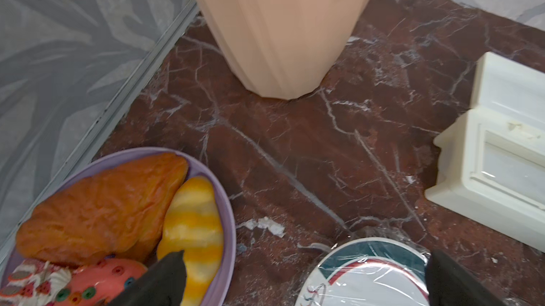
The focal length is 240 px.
The sideways correction needed to align the end effector with the purple plate located at x=215, y=296 is 3.2 inches to the left.
For the fingers to point right at the plastic wrap located at x=359, y=301, the wrist-cam view says move down.
In the plane normal to the approach direction, the tool must move to align with the flower pot located at x=282, y=26 by 0.7 inches to the left and 2.7 inches up.
The lateral offset of the plastic wrap located at x=359, y=301 from the gripper fingertips is 2.2 inches to the right.
